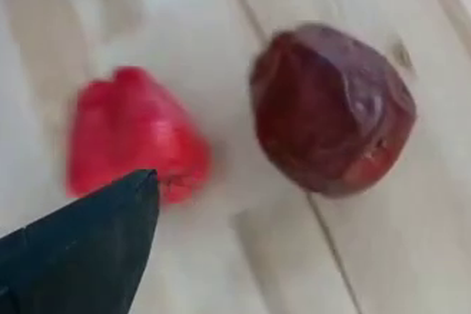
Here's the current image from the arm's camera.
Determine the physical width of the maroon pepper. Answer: 8.0 centimetres.
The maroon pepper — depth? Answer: 19.7 centimetres.
